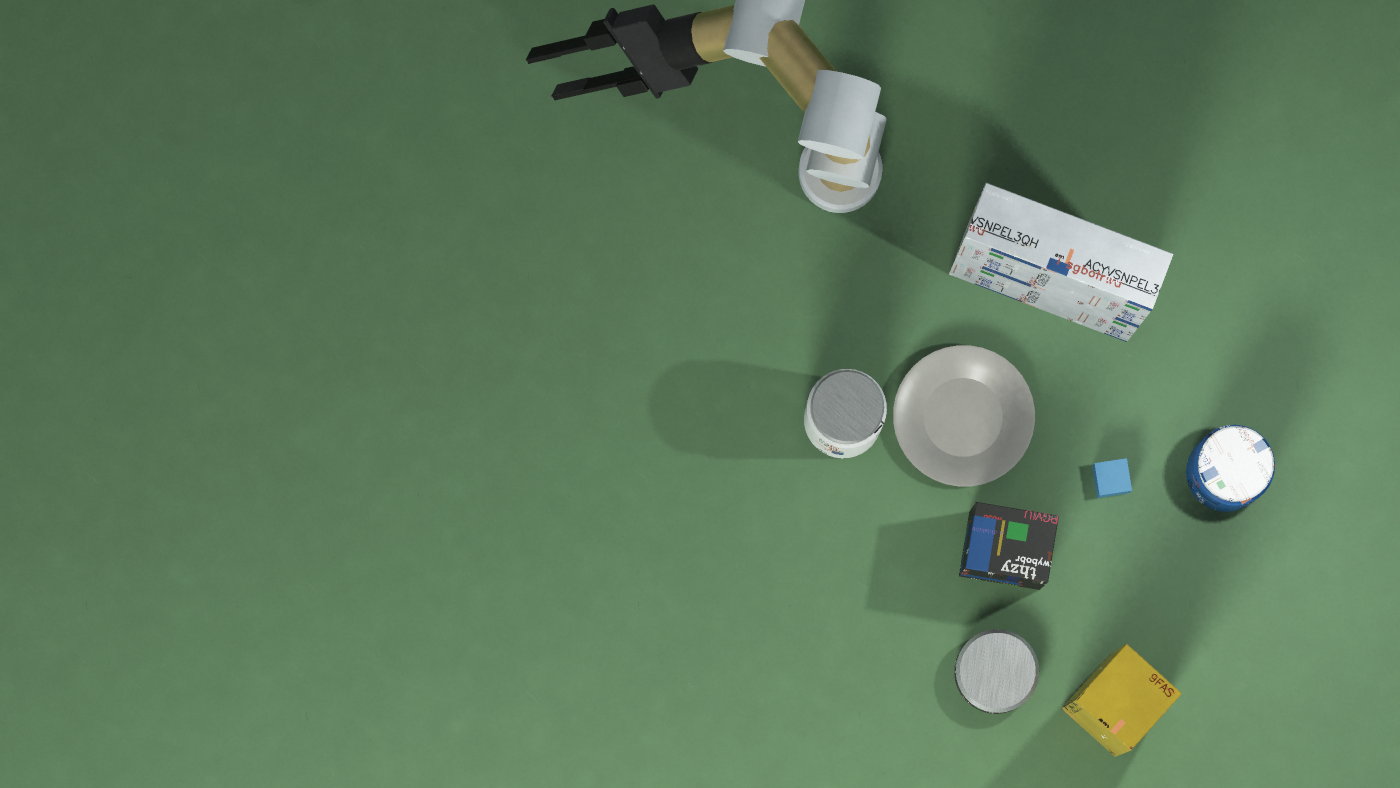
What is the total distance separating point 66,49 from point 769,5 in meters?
0.80

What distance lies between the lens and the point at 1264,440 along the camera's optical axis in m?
5.40

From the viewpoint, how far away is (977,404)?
18.073 ft

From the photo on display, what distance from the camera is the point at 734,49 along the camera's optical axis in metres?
5.20

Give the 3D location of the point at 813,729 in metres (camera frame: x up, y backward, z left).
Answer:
(-0.342, -5.478, -0.116)

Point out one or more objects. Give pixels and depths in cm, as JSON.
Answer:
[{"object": "plate", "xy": [964, 415], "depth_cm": 550.7}, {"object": "box", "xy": [1121, 700], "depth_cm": 529.4}]

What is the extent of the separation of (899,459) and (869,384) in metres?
0.16

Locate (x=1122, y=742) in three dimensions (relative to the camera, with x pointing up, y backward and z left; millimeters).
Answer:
(-343, -5290, -416)

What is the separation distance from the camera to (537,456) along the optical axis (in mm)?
5504

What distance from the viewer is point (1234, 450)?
5401 millimetres

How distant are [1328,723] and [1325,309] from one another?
42.5cm

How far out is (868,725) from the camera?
5.48 meters

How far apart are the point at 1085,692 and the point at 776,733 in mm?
357

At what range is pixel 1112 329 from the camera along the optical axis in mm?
5469

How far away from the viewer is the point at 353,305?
5518mm
